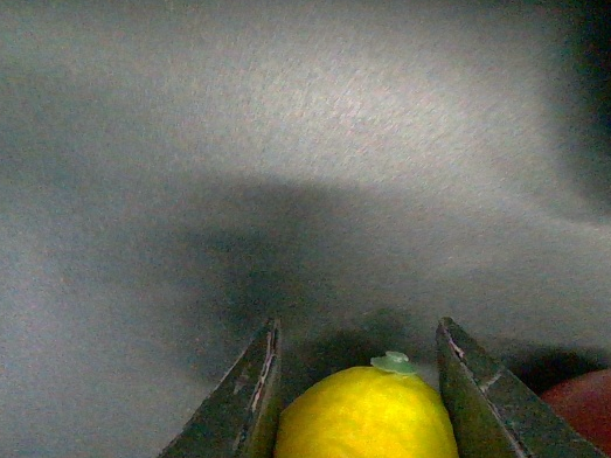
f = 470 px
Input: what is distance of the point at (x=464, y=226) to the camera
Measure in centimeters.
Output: 12.9 centimeters.
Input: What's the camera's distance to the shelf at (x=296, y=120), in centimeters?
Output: 12.7 centimeters.
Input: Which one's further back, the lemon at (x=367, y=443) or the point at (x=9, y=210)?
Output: The point at (x=9, y=210).
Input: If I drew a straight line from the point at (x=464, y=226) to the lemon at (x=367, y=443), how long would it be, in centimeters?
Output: 7.3 centimeters.
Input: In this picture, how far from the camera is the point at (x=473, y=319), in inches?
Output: 5.1 inches.
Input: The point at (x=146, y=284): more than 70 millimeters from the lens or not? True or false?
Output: True.
